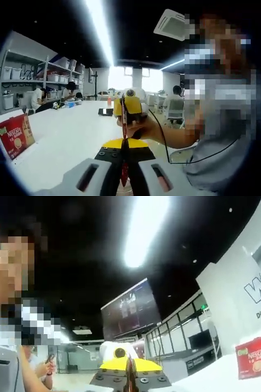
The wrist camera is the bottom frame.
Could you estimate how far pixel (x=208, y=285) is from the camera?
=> About 244 cm
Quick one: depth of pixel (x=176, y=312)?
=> About 462 cm
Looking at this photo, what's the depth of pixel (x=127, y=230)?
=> About 166 cm
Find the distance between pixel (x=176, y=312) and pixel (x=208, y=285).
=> About 242 cm
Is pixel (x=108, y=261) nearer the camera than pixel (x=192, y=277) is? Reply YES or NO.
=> YES
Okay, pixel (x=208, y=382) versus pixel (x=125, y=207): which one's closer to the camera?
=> Pixel (x=208, y=382)
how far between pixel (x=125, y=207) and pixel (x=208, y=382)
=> About 200 cm
